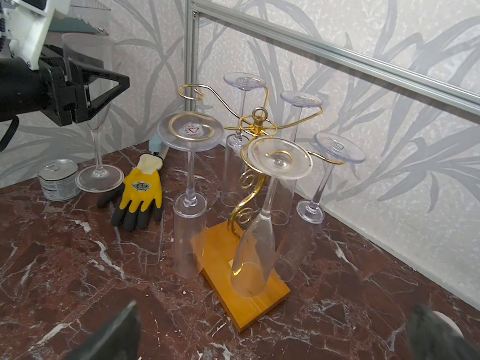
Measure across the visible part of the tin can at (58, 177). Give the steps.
Physical span ≈ 9.2 cm
Edges: (55, 159), (62, 201)
Span in pixels = √((62 - 55)² + (201 - 159)²) = 43 px
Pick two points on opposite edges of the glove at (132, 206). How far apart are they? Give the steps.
Physical span ≈ 15.2 cm
Edges: (114, 225), (159, 178)
Span in pixels = √((159 - 114)² + (225 - 178)²) = 65 px
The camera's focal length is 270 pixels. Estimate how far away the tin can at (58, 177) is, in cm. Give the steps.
Distance = focal length × physical span / span in pixels = 270 × 9.2 / 43 = 57.8 cm
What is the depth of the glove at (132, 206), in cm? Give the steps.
Distance = focal length × physical span / span in pixels = 270 × 15.2 / 65 = 63.1 cm
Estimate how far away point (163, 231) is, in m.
0.60
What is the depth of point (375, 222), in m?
0.73
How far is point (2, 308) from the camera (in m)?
0.43
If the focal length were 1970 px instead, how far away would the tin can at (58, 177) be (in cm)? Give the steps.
Distance = focal length × physical span / span in pixels = 1970 × 9.2 / 43 = 421.5 cm
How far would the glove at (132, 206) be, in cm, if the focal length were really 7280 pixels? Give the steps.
Distance = focal length × physical span / span in pixels = 7280 × 15.2 / 65 = 1702.4 cm
